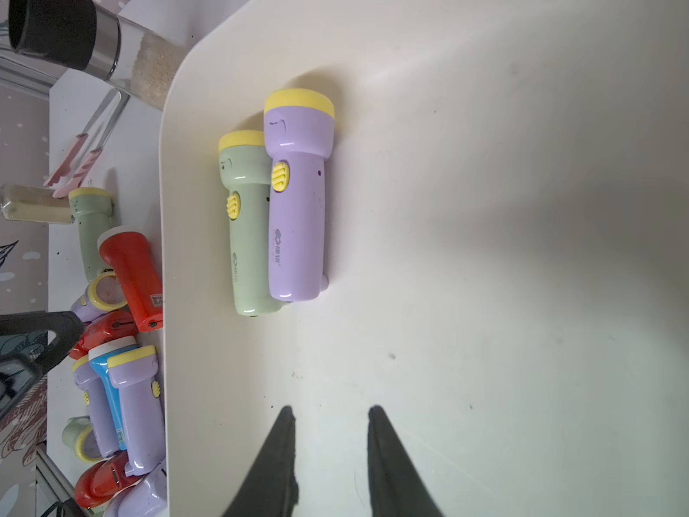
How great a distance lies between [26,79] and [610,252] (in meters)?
0.951

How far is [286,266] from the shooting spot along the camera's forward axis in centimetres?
18.0

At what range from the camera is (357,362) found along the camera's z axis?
195mm

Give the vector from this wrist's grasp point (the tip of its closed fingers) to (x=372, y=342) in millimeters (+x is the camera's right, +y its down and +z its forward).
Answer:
(22, 1, 94)

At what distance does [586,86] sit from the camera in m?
0.133

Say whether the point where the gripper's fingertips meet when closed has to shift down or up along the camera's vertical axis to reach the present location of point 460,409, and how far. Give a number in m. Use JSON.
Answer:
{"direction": "down", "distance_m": 0.027}

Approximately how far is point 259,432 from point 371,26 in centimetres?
27.2

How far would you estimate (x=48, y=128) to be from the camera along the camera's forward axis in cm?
61.2

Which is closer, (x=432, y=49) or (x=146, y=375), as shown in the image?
(x=432, y=49)

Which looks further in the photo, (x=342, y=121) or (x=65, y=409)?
(x=65, y=409)

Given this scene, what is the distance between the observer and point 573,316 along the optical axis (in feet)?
0.451

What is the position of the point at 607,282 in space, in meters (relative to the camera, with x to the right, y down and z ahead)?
(0.113, 0.010, 0.131)

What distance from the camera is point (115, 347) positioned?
1.091 ft

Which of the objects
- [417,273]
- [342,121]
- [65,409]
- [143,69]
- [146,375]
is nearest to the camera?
[417,273]

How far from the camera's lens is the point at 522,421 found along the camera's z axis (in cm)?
14.8

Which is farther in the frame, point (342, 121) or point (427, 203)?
point (342, 121)

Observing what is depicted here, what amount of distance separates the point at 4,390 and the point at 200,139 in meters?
0.169

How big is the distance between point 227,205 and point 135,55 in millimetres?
158

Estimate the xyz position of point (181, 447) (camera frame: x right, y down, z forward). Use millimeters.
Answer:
(-109, 118, 189)

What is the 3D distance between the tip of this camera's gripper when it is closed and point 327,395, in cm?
12.0

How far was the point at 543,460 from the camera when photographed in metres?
0.144

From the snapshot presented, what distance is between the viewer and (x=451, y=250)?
0.537 feet

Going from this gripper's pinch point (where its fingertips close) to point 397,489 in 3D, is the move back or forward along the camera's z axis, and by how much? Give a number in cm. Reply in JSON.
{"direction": "back", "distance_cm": 3.1}

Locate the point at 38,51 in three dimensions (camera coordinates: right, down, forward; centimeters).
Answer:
(-21.8, -13.7, 19.3)

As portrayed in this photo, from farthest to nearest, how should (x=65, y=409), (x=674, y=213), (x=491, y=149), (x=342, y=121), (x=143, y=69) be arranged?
(x=65, y=409), (x=143, y=69), (x=342, y=121), (x=491, y=149), (x=674, y=213)

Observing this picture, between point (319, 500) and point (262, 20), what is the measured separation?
0.290m

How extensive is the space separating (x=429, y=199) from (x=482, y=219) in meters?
0.030
